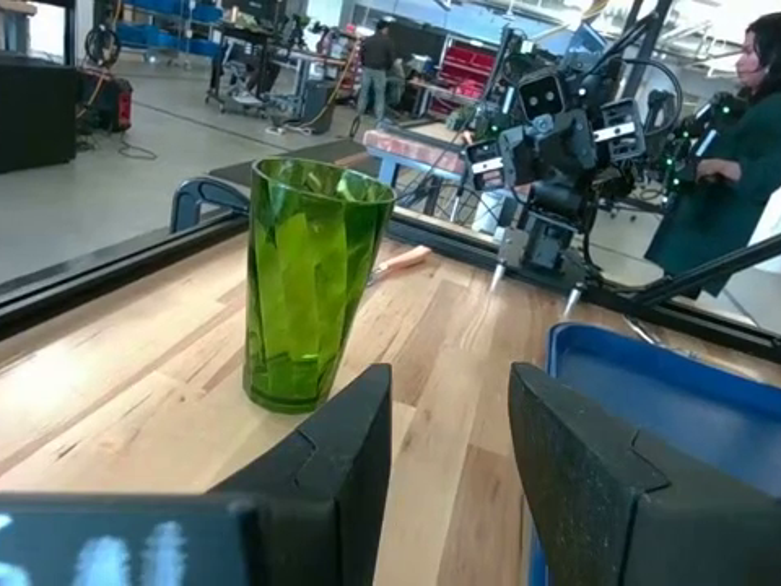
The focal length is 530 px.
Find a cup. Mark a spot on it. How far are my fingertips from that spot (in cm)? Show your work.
Where the fingertips would meet: at (457, 389), depth ≈ 11.0 cm
Cup: at (319, 205), depth ≈ 29.4 cm
Ahead = object depth − fingertip depth = 29.4 − 11.0 = 18.4 cm
Right of the fingertips ≈ -6.0 cm
Down from the fingertips ≈ -7.0 cm
Distance = √(ahead² + right² + down²) = √(18.4² + (-6.0)² + (-7.0)²) = 20.6 cm
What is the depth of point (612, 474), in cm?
6.4
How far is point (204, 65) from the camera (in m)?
6.142
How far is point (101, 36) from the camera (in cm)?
441.6
